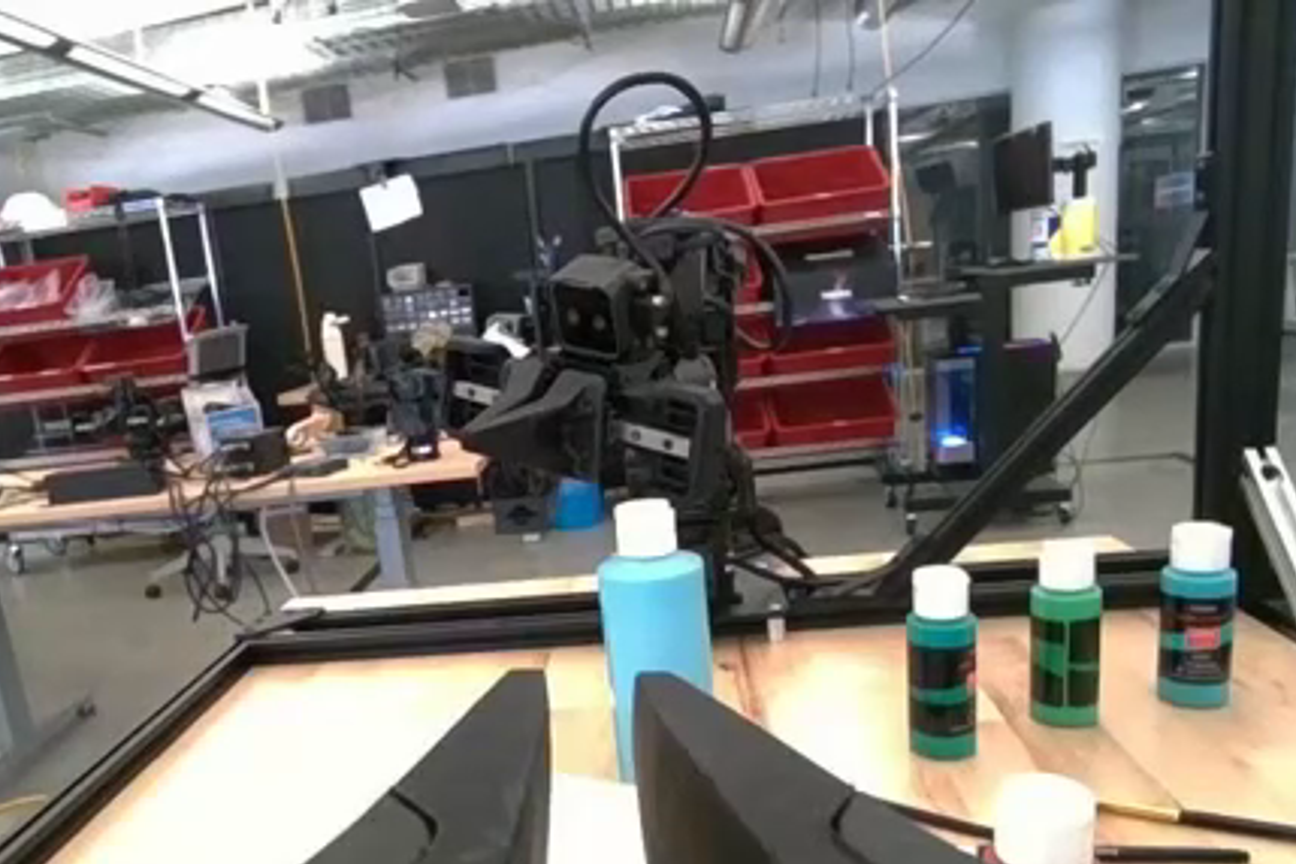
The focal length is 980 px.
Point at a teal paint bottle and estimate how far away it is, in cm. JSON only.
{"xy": [1197, 578], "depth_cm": 51.7}
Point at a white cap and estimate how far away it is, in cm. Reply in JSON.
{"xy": [1043, 814], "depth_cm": 30.3}
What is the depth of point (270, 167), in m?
4.962
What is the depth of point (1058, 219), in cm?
348.7
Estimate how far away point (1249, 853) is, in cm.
40.5
